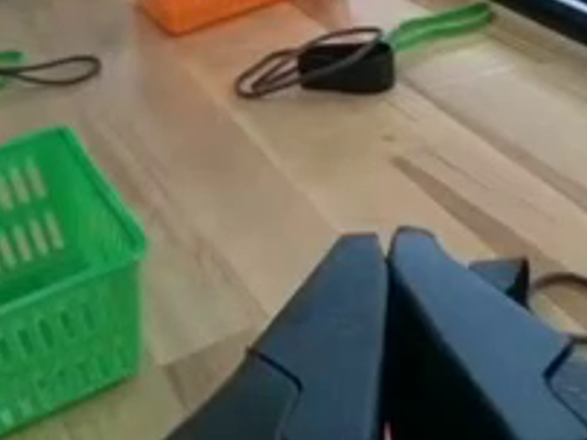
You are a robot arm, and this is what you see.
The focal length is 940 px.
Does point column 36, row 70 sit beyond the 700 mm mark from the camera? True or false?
False
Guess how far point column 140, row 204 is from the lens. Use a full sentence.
In this image, the depth of point column 140, row 204 is roughly 441 mm.
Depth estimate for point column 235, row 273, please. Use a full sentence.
Point column 235, row 273 is at a depth of 387 mm.
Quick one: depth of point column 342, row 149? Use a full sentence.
The estimated depth of point column 342, row 149 from the camera is 450 mm.
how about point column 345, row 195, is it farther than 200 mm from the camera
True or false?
True
